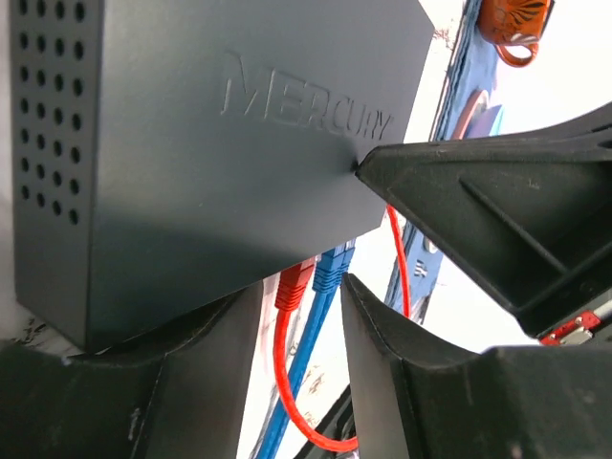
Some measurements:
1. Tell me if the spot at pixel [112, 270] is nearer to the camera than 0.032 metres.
Nope.
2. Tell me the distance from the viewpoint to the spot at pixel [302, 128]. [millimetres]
About 102 millimetres from the camera.
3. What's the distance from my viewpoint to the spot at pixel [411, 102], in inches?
Looks like 6.9 inches.
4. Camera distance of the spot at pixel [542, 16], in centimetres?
Close to 30.3 centimetres.
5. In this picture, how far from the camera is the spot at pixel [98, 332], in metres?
Roughly 0.066 metres.
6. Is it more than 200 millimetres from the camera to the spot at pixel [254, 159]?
Nope.
